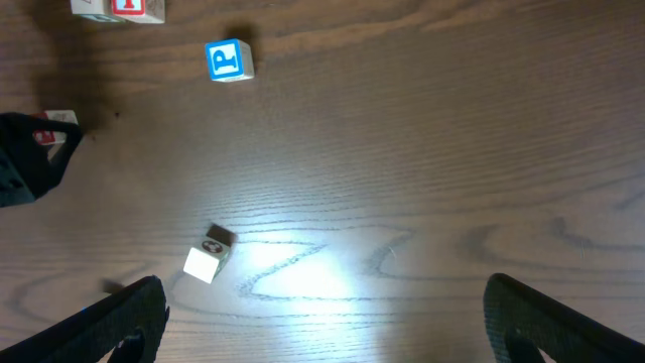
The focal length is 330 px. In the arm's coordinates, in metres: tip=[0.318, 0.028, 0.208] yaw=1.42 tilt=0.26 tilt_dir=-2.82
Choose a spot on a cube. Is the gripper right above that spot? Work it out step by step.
Cube: pixel (229, 58)
Spot straight below the gripper: (349, 170)
Gap right in the picture ≈ -0.100 m
Gap up in the picture ≈ 0.097 m
Picture right, in the arm's axes = (cos(yaw), sin(yaw)) = (cos(1.42), sin(1.42)) = (0.150, 0.989)
Picture up, in the arm's axes = (-sin(yaw), cos(yaw)) = (-0.989, 0.150)
Move = gap right × picture right + gap up × picture up = -0.100 × (0.150, 0.989) + 0.097 × (-0.989, 0.150) = (-0.111, -0.084) m
New position = tip + move = (0.318, 0.028) + (-0.111, -0.084) = (0.207, -0.056) m
Distance to move = √((-0.111)² + (-0.084)²) = 0.139 m
Lined up (within 0.02 m)? 0.139 ≥ 0.02, so no
